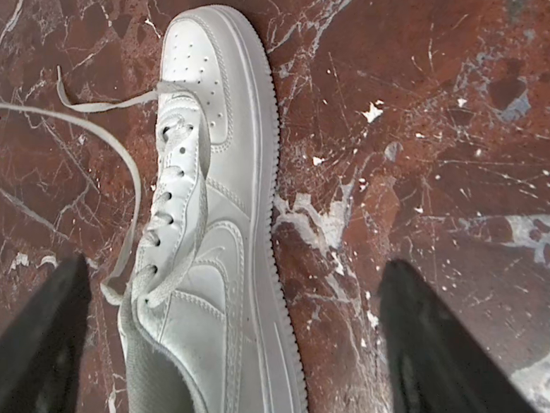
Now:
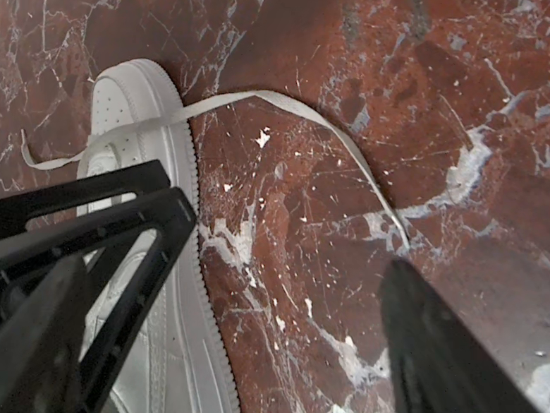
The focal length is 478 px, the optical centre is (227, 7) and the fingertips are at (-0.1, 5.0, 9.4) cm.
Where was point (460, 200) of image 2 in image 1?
out of view
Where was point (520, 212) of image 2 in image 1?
out of view
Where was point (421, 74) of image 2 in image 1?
out of view
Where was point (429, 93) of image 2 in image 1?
out of view
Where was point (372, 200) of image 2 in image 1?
[522, 201]
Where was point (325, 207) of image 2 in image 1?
[451, 200]
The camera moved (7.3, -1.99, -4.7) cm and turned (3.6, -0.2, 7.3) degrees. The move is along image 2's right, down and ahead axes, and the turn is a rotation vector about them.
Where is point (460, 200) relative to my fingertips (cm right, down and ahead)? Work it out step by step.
Same point in image 1: out of view, so can't triangulate
Depth by eye: about 24.5 cm
Right of the camera: about 12.0 cm
Down from the camera: about 9.3 cm
Offset = (right, down, depth) - fingertips = (12.0, 9.3, 24.5) - (-0.1, 5.0, 9.4) = (12.1, 4.3, 15.1) cm
Would closing now pinch that exact spot? no
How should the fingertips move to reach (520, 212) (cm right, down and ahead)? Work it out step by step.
Same point in image 1: out of view, so can't triangulate
Depth by eye: about 22.6 cm
Right of the camera: about 13.9 cm
Down from the camera: about 9.1 cm
Offset = (right, down, depth) - fingertips = (13.9, 9.1, 22.6) - (-0.1, 5.0, 9.4) = (14.0, 4.1, 13.2) cm
Would closing now pinch that exact spot? no
